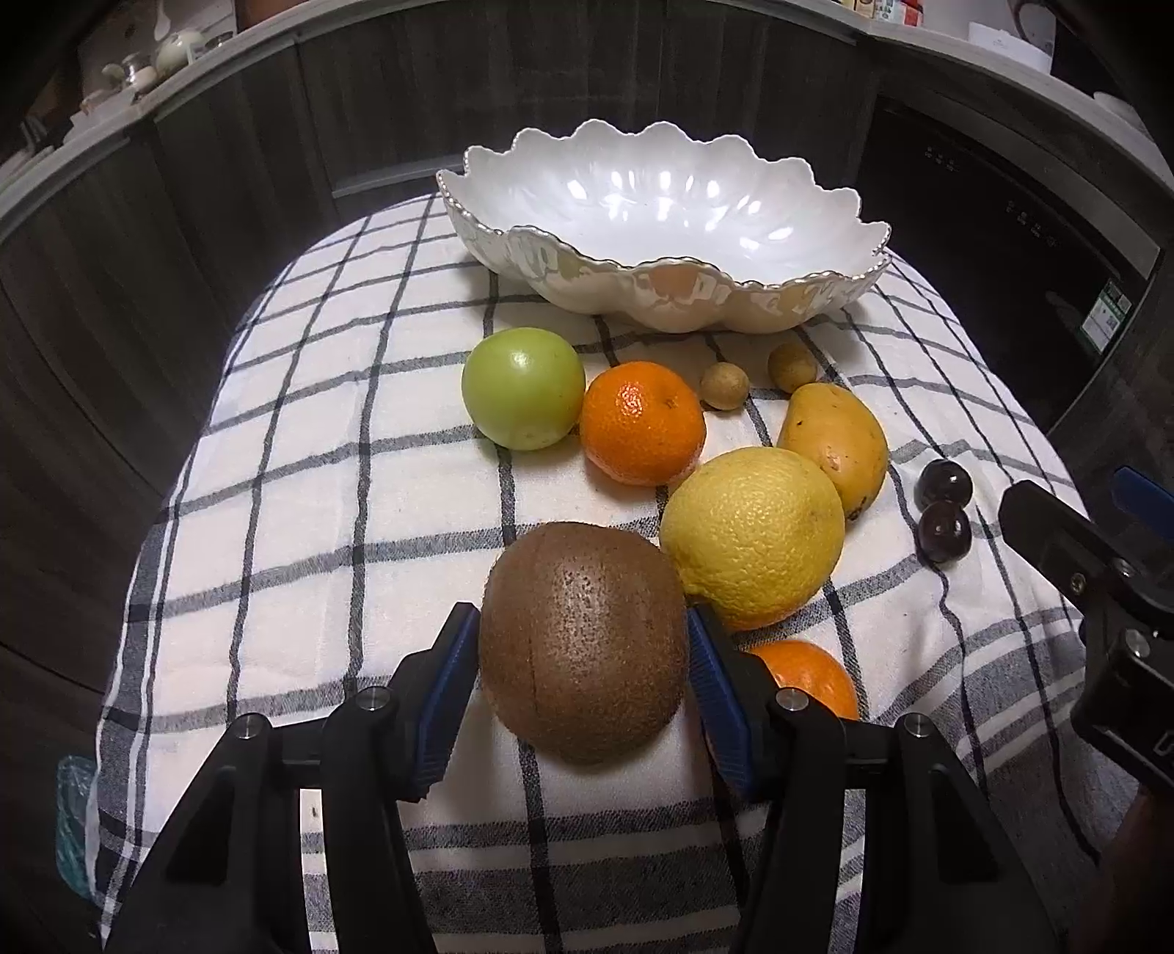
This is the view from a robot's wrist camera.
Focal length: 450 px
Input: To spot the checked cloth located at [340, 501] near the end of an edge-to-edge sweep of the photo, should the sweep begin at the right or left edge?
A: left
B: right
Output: B
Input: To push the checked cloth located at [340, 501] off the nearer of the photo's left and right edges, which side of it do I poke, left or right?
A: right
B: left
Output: A
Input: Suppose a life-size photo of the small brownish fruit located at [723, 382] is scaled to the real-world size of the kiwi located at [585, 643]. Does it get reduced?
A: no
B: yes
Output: A
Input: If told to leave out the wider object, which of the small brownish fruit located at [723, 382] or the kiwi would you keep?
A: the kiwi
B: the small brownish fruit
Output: B
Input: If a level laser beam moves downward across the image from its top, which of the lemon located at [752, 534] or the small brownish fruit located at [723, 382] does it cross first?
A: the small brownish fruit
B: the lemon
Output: A
